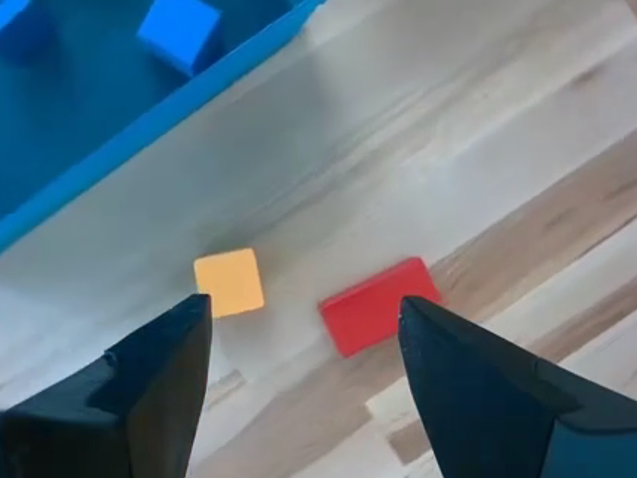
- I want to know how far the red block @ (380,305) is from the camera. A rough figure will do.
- approximately 256 millimeters
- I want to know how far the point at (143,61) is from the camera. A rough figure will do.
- approximately 246 millimeters
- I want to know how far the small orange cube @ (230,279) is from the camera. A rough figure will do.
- approximately 228 millimeters
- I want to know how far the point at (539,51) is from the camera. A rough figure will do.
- approximately 279 millimeters
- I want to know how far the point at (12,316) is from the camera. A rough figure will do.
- approximately 239 millimeters
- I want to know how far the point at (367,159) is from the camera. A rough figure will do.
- approximately 266 millimeters
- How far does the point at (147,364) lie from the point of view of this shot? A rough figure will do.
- approximately 68 millimeters
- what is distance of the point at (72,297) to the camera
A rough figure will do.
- approximately 244 millimeters
